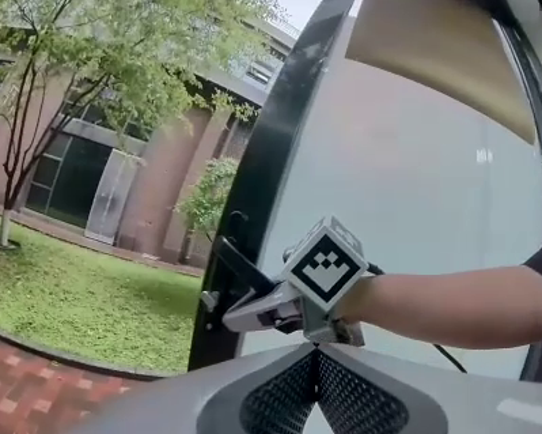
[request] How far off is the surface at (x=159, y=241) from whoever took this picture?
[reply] It's about 223.2 in away.
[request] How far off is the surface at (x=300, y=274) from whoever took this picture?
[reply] It's about 7.7 in away.
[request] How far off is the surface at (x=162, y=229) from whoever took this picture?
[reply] It's about 225.3 in away.
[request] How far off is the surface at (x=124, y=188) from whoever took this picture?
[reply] It's about 220.4 in away.
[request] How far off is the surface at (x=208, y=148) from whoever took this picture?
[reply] It's about 242.9 in away.
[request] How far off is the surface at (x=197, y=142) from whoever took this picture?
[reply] It's about 246.4 in away.
